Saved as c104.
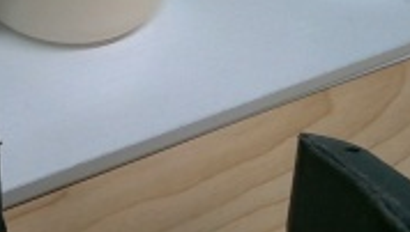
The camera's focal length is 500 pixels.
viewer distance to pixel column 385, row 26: 10.5 inches.
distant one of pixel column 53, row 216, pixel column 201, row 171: Pixel column 201, row 171.
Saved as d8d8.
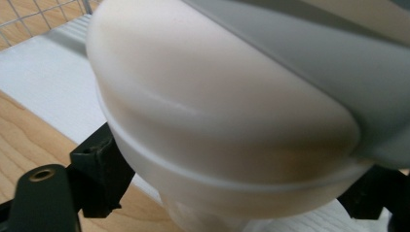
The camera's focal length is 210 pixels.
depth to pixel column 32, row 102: 7.5 inches.
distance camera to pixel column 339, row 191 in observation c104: 3.5 inches.
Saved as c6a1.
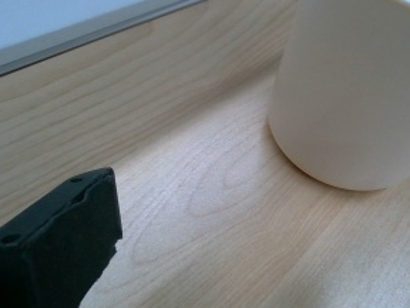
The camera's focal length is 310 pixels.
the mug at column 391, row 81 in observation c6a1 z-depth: 3.7 inches.
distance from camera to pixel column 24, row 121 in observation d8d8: 7.7 inches.
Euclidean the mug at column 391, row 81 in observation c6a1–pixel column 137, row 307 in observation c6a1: 4.7 inches.
